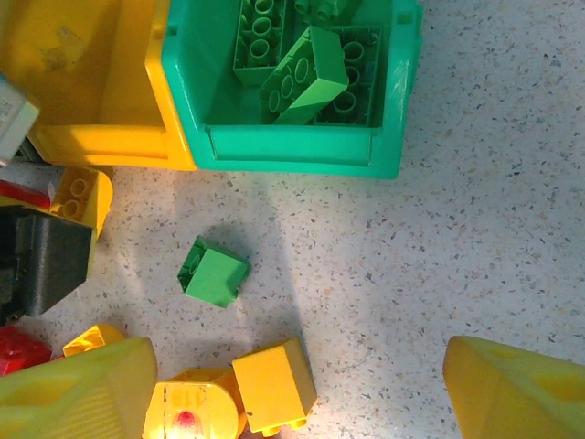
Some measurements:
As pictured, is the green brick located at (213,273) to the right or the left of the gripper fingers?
left
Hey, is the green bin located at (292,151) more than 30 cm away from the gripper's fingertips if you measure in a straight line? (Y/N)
N
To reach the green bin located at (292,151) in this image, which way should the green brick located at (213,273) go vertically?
up
